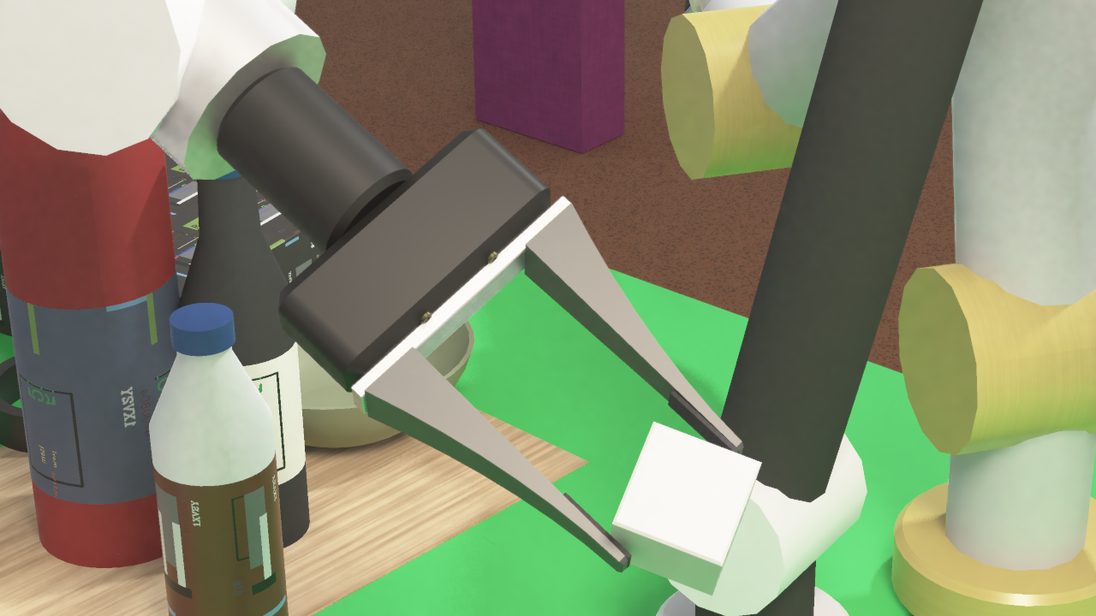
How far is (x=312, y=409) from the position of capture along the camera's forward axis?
1.290m

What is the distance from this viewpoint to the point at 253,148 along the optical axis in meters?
0.866

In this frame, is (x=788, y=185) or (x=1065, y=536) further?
(x=1065, y=536)

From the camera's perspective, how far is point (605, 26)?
3763mm

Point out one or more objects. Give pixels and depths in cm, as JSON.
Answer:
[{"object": "cube", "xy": [683, 507], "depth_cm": 81.1}]

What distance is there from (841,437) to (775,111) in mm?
265

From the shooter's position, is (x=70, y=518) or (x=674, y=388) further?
(x=70, y=518)

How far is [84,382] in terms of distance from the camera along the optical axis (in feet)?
3.900

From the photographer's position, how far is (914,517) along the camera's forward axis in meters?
1.209

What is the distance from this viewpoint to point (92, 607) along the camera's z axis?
1207 mm

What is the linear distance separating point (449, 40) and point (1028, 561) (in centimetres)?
324.0

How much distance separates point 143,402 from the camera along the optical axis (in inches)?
47.45

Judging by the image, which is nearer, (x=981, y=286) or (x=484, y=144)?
(x=484, y=144)

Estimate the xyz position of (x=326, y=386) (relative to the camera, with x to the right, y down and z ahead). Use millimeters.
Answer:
(-134, 48, 1409)

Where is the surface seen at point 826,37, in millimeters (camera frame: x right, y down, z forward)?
(143, -139, 1193)

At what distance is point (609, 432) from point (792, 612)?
28.8 cm

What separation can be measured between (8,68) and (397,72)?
3307 millimetres

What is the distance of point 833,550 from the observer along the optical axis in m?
1.245
